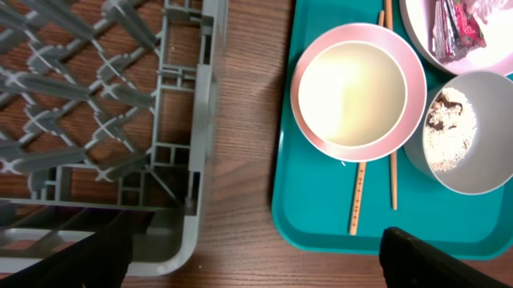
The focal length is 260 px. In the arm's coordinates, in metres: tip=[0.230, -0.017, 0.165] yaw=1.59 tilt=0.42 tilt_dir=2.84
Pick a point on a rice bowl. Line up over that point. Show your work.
Rice bowl: pixel (457, 136)
Spot straight below the gripper: (231, 168)
Gap right in the image ≈ 0.250 m
Gap up in the image ≈ 0.036 m
Image right, in the arm's axes = (cos(yaw), sin(yaw)) = (cos(1.59), sin(1.59)) = (-0.019, 1.000)
Image up, in the arm's axes = (-sin(yaw), cos(yaw)) = (-1.000, -0.019)
Move = gap right × image right + gap up × image up = 0.250 × (-0.019, 1.000) + 0.036 × (-1.000, -0.019) = (-0.041, 0.249) m
Goal = tip + move = (0.230, -0.017) + (-0.041, 0.249) = (0.189, 0.232) m
Length of the move = √((-0.041)² + 0.249²) = 0.252 m
Lined up before moving (within 0.02 m)? 0.252 ≥ 0.02, so no
